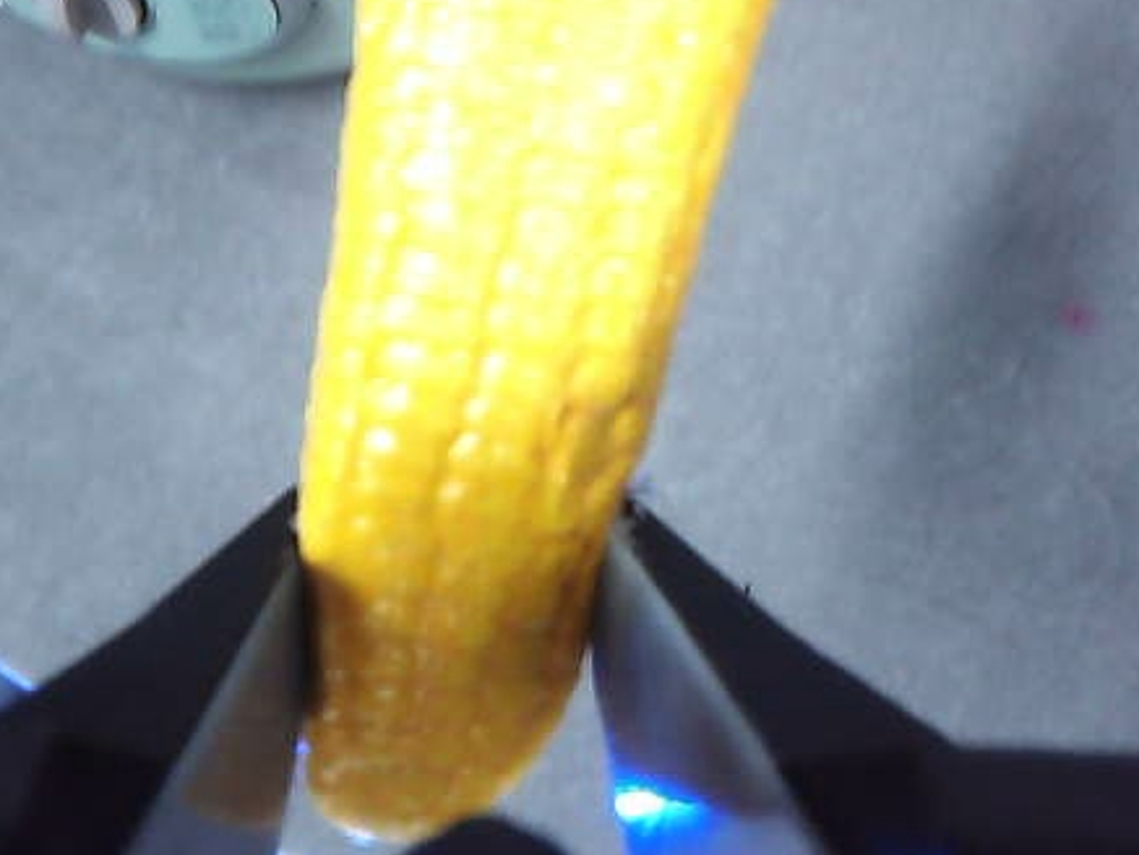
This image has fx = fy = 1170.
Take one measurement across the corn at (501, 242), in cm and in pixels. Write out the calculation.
Real size ≈ 3.1 cm
Opposite edges: (335, 225), (691, 263)
Apparent size = √((691 - 335)² + (263 - 225)²) = 358 px
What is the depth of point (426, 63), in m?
0.095
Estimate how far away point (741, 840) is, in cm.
8.7
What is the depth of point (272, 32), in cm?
35.1
